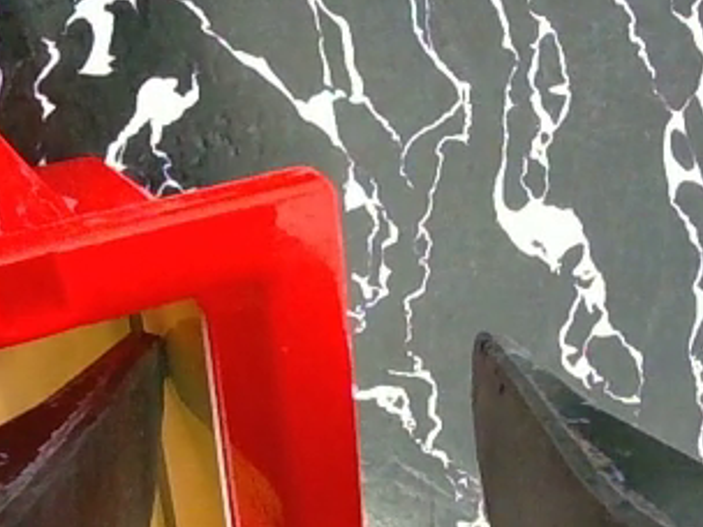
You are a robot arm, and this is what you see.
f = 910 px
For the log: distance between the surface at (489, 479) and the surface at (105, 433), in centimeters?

6.0

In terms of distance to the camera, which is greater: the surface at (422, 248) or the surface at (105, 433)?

surface at (422, 248)

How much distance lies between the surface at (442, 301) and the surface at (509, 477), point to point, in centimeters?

9.6

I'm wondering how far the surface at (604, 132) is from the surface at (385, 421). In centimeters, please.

9.0

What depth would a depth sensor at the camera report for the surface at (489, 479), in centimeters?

13.8

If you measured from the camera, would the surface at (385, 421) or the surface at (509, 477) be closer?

surface at (509, 477)

